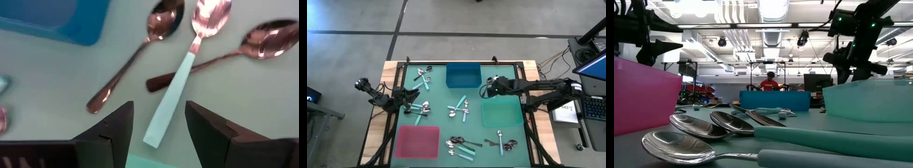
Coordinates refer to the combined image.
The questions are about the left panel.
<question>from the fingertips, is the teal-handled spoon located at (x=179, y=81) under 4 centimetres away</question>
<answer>No</answer>
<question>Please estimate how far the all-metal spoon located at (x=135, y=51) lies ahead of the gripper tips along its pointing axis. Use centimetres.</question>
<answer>Looks like 9.8 centimetres.</answer>
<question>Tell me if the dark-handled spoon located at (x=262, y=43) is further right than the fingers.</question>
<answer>Yes</answer>
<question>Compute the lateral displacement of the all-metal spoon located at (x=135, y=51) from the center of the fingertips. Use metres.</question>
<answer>Around 0.027 metres left.</answer>
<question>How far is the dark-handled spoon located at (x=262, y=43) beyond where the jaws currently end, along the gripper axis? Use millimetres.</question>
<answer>Around 79 millimetres forward.</answer>
